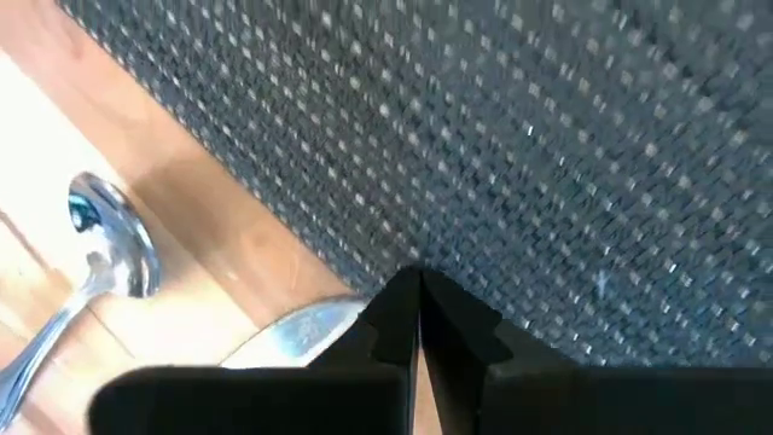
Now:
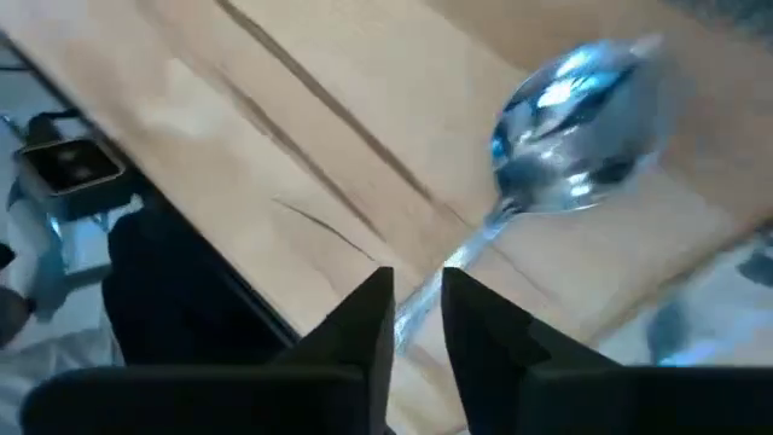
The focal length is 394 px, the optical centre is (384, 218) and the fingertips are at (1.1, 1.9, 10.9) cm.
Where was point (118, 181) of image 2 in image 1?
out of view
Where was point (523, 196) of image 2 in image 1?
[103, 276]
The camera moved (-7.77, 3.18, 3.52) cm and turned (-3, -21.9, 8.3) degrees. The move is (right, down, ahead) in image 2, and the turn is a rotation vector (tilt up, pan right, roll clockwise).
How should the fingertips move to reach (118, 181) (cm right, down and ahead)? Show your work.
Match in image 1: out of view, so can't triangulate
Depth by eye ~ 25.0 cm
Right of the camera = (x - centre x) * depth / focal length = (118 - 384) * 25.0 / 394 = -16.9 cm
Down from the camera = (y - centre y) * depth / focal length = (181 - 218) * 25.0 / 394 = -2.3 cm
From the fingertips = (right, down, depth) - fingertips = (-16.9, -2.3, 25.0) - (1.1, 1.9, 10.9) = (-18.0, -4.2, 14.1) cm
Between the fingers? no
